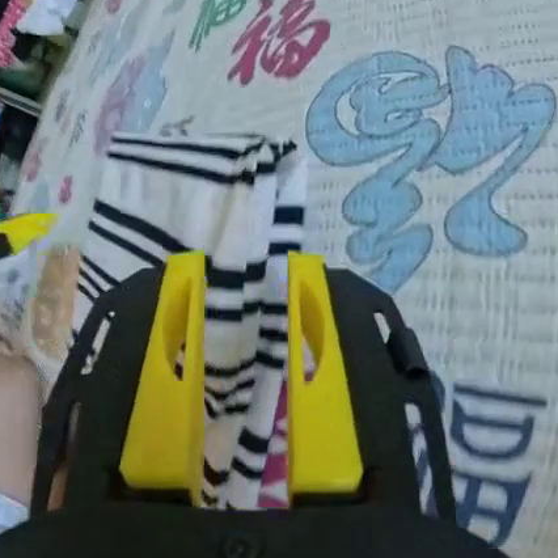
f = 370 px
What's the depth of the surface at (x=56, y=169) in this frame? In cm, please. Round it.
Its depth is about 51 centimetres.
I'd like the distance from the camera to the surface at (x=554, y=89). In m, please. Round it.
0.14 metres or so.
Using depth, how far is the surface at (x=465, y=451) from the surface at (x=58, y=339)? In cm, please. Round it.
That's roughly 44 centimetres.
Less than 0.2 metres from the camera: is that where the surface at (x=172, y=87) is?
No
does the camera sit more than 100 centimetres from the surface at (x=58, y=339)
No
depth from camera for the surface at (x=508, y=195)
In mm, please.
It's 147 millimetres away.
